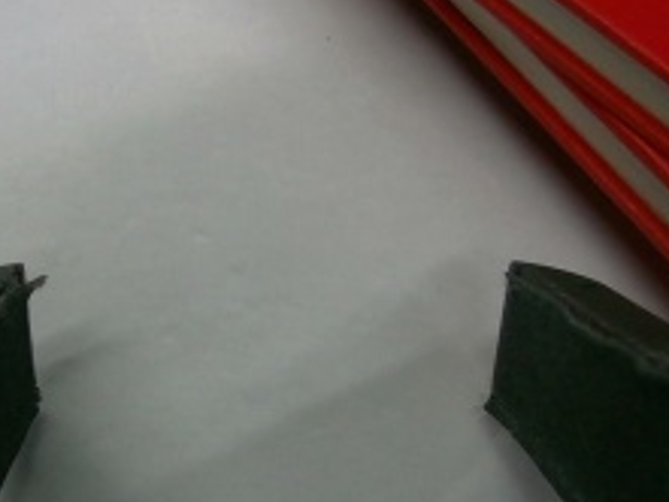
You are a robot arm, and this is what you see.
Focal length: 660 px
[request] Let me know the depth of the red books @ <664, 28>. Round it. Tell me briefly.
[reply] Somewhere near 11 centimetres.
[request] Let me know the depth of the spot at <237, 149>. Round it. Tell me briefly.
[reply] Somewhere near 13 centimetres.
[request] Let me know the depth of the spot at <174, 412>. Round it. Tell me briefly.
[reply] Somewhere near 10 centimetres.
